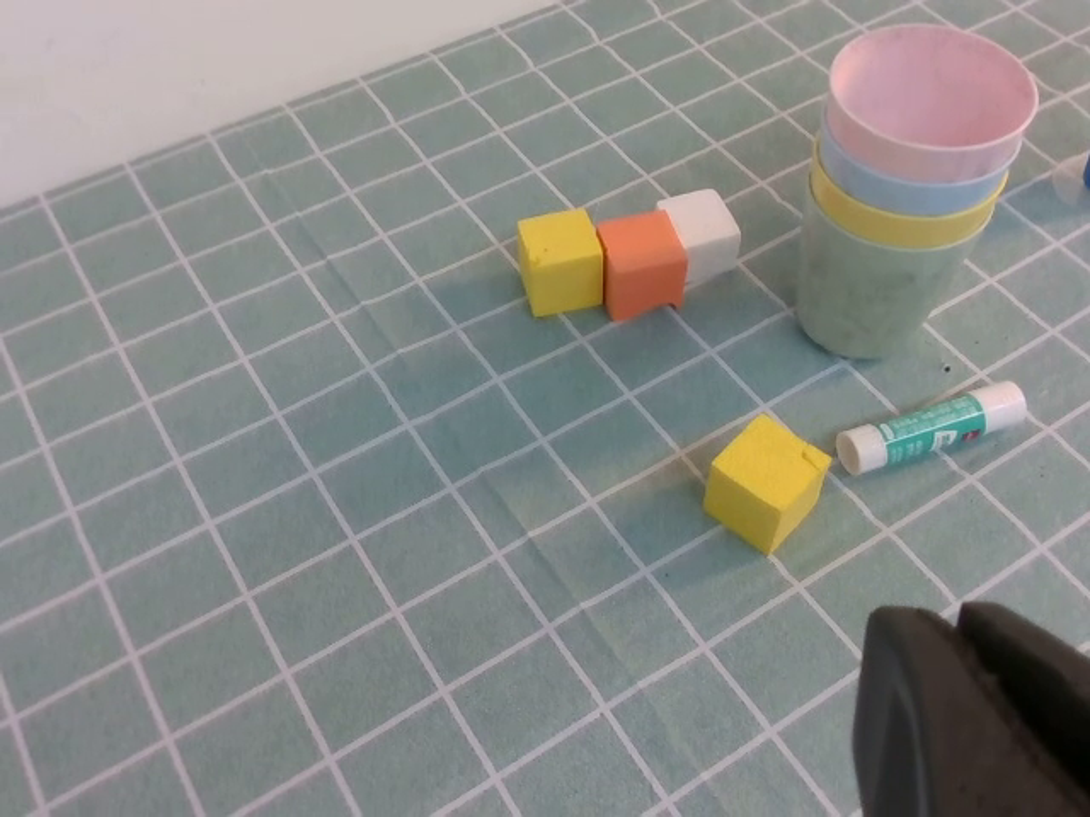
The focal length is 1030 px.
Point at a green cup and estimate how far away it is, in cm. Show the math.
Position in the image: (869, 293)
Edges: (801, 267), (943, 296)
Size in pixels = √((943 − 801)² + (296 − 267)²) = 145 px
Real size ≈ 6.0 cm
Distance from the camera = focal length × real size / size in pixels = 1030 × 6.0 / 145 = 42.6 cm
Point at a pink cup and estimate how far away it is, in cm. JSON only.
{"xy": [932, 102], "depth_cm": 44.2}
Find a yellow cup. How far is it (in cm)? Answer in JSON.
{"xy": [888, 228], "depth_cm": 40.8}
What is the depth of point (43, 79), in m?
0.531
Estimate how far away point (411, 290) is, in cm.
52.2
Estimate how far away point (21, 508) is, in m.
0.450
